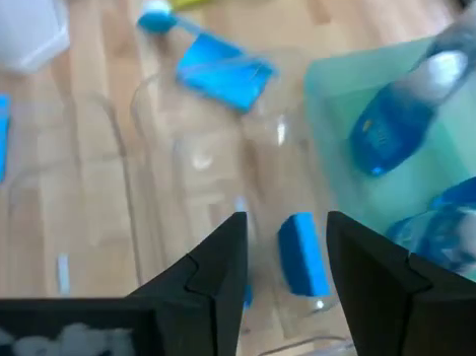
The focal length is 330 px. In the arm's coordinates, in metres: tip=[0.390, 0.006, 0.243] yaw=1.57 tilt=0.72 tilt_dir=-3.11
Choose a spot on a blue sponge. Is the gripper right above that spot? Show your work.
Blue sponge: at (301, 265)
Where the gripper would land: (280, 275)
Error right in the image ≈ 0.015 m
Error up in the image ≈ 0.002 m
Image right, in the arm's axes = (cos(yaw), sin(yaw)) = (cos(1.57), sin(1.57)) = (0.001, 1.000)
Image up, in the arm's axes = (-sin(yaw), cos(yaw)) = (-1.000, 0.001)
Move = error right × image right + error up × image up = 0.015 × (0.001, 1.000) + 0.002 × (-1.000, 0.001) = (-0.002, 0.015) m
Target = tip + move = (0.390, 0.006) + (-0.002, 0.015) = (0.388, 0.021) m
Length of the move = √((-0.002)² + 0.015²) = 0.015 m
Lined up (within 0.02 m)? 0.015 < 0.02, so yes
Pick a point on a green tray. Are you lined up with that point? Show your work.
Green tray: at (471, 148)
Where the gripper would land: (280, 275)
Error right in the image ≈ 0.233 m
Error up in the image ≈ 0.147 m
Image right, in the arm's axes = (cos(yaw), sin(yaw)) = (cos(1.57), sin(1.57)) = (0.001, 1.000)
Image up, in the arm's axes = (-sin(yaw), cos(yaw)) = (-1.000, 0.001)
Move = error right × image right + error up × image up = 0.233 × (0.001, 1.000) + 0.147 × (-1.000, 0.001) = (-0.147, 0.233) m
Target = tip + move = (0.390, 0.006) + (-0.147, 0.233) = (0.243, 0.239) m
Length of the move = √((-0.147)² + 0.233²) = 0.275 m
Lined up (within 0.02 m)? 0.275 ≥ 0.02, so no
